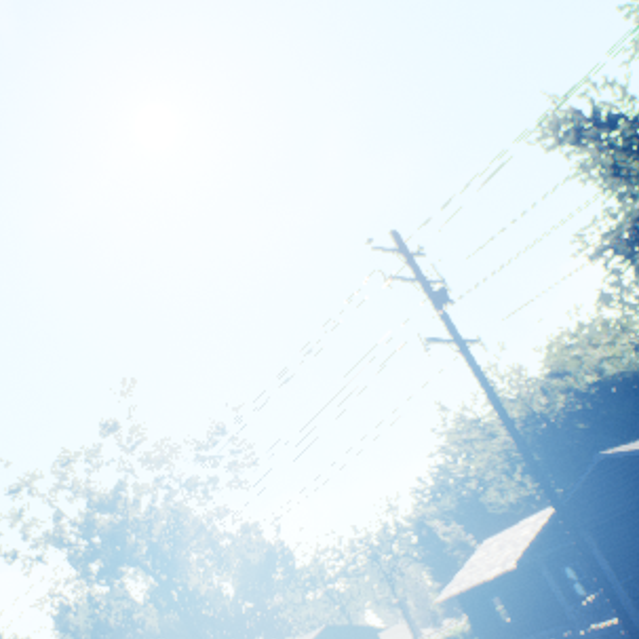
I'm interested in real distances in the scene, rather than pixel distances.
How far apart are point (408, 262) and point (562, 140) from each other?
4063 centimetres

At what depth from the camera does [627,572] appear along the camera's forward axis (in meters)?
30.6

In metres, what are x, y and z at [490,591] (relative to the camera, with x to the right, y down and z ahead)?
(9.15, 14.91, 35.97)

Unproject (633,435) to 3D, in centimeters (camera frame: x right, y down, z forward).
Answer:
(2675, 1085, 6230)

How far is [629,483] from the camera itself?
83.6 ft

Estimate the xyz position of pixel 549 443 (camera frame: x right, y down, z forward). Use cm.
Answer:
(1910, 1120, 5976)

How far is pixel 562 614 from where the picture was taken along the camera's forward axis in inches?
1295

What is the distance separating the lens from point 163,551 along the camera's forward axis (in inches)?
1565

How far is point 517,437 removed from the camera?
1451cm

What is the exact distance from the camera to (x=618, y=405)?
59.3 m

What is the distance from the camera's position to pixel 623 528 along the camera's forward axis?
3081 cm

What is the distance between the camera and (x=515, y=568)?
33.5 metres

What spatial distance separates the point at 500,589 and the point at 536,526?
4.08 metres

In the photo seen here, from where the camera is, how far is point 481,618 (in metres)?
36.4
